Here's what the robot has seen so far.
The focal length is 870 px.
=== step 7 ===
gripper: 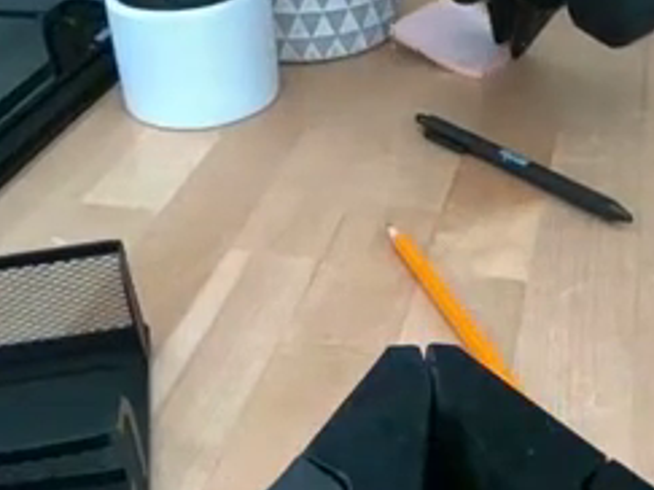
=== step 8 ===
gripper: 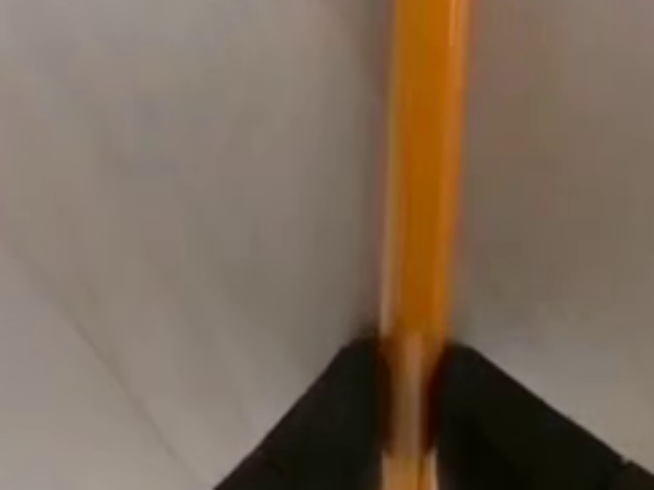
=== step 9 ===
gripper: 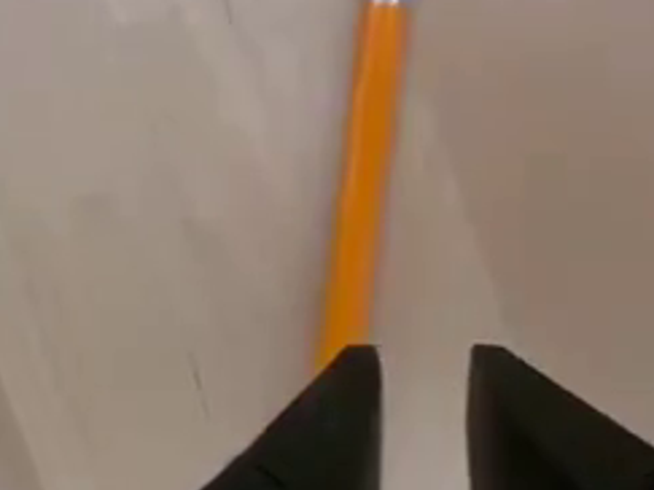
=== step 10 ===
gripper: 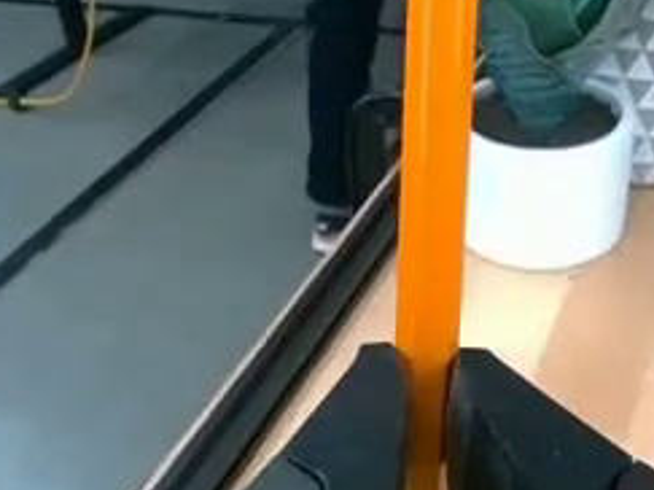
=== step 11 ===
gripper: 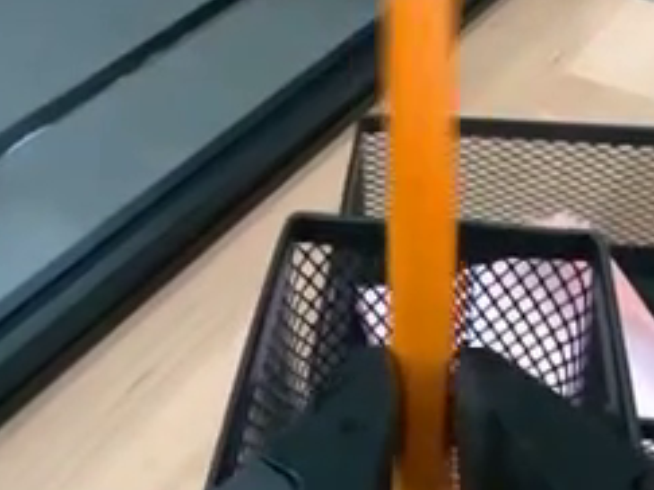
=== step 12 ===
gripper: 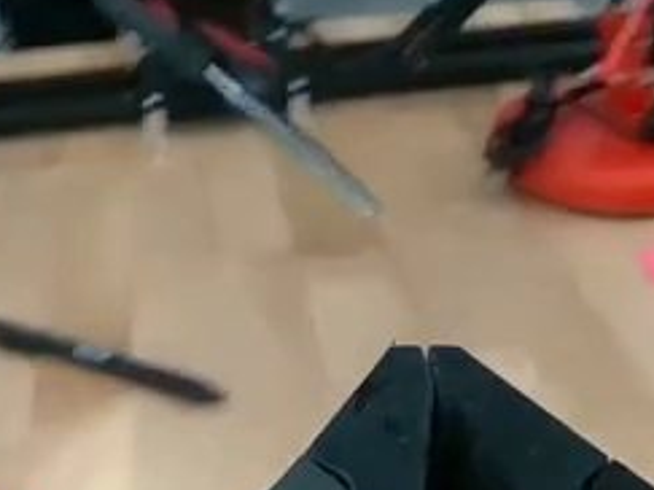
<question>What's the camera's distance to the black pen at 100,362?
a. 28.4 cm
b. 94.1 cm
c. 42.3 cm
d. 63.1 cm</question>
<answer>c</answer>
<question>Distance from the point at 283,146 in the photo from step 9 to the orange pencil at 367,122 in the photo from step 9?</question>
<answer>1.5 cm</answer>
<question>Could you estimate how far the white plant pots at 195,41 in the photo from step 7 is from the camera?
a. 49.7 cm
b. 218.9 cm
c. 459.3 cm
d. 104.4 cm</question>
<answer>a</answer>
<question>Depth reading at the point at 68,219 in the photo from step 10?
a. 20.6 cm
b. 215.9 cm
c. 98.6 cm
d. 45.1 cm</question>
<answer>b</answer>
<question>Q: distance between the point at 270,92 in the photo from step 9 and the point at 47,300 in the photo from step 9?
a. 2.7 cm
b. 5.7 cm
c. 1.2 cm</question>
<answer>b</answer>
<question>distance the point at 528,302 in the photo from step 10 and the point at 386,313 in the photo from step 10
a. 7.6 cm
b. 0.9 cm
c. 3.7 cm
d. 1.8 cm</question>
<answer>a</answer>
